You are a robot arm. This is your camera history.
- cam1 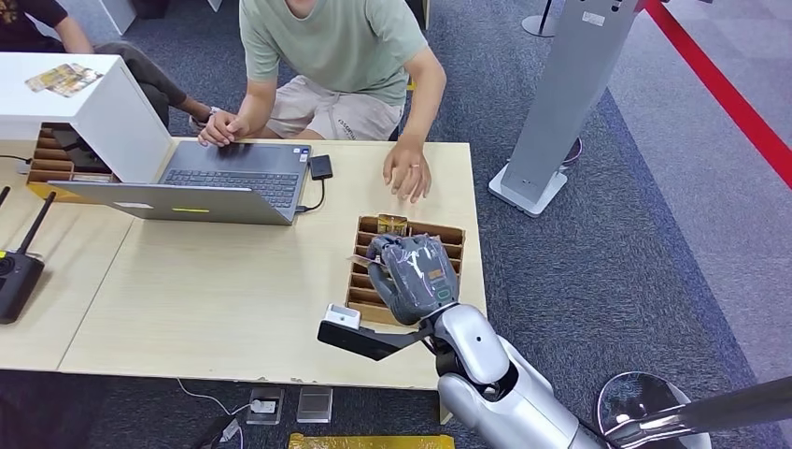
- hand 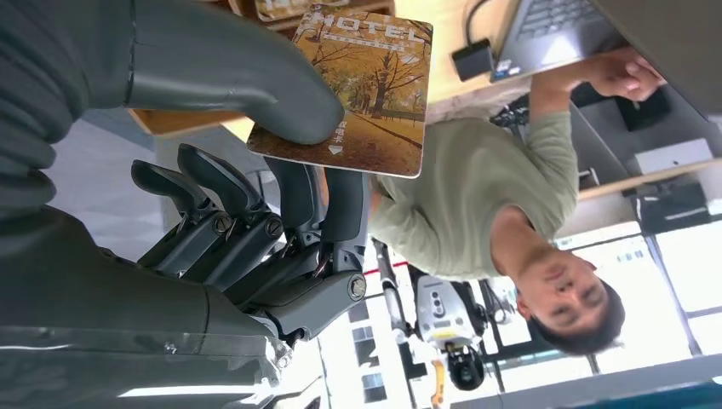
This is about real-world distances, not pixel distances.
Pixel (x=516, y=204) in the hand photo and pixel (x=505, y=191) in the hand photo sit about 35 millimeters from each other.
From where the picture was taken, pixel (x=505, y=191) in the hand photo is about 780 millimeters away.
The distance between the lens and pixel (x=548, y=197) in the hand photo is 787 millimeters.
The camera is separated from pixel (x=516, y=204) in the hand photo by 776 millimeters.
